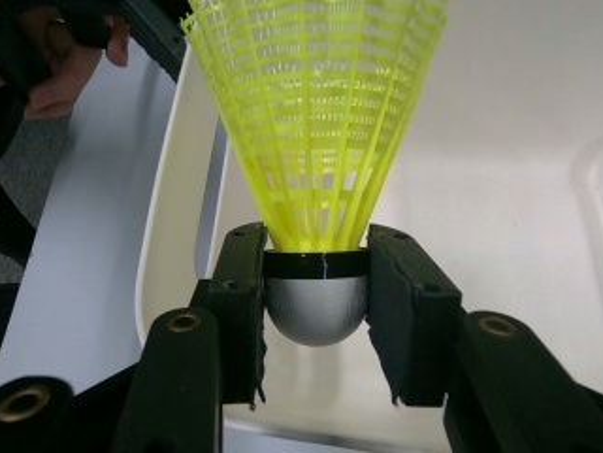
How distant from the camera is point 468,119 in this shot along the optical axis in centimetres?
26.0

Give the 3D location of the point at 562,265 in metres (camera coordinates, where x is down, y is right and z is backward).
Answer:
(0.024, 0.159, -0.259)

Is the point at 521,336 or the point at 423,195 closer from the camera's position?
the point at 521,336

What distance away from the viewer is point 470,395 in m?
0.07

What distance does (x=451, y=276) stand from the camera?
0.850 feet

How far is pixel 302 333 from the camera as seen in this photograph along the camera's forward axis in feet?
0.30

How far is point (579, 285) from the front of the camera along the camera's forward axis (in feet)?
0.83

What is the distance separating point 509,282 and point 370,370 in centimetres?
10.1

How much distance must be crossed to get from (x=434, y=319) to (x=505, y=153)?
0.25 m

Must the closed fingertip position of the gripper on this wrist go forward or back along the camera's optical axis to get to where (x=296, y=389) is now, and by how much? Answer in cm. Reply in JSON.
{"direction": "forward", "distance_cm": 11.8}

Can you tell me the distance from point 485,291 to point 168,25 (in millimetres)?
225

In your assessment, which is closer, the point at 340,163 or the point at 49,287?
the point at 340,163

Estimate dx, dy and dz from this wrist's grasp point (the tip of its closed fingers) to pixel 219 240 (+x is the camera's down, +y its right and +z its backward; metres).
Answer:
(0.000, -0.039, -0.072)

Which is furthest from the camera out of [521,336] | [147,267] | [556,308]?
[556,308]

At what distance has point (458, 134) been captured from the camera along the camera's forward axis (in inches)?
10.71

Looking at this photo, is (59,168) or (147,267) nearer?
(147,267)

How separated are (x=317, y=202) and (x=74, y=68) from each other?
8.26 inches

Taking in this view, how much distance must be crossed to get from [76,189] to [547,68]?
1.026 feet

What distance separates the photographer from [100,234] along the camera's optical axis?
0.922 feet

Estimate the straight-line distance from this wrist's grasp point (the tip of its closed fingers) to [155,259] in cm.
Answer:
4.5

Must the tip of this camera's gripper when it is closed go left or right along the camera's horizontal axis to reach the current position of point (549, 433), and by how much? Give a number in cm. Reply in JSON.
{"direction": "right", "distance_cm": 2.7}

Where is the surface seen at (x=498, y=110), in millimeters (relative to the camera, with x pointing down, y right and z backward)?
(-70, 117, -253)

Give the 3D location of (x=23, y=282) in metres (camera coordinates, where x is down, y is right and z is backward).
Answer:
(0.038, -0.192, -0.269)

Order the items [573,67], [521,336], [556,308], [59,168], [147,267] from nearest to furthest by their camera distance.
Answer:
[521,336] → [147,267] → [573,67] → [556,308] → [59,168]

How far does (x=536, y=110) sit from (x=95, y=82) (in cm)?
32.8

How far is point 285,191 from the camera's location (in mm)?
86

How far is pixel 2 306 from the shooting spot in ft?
1.44
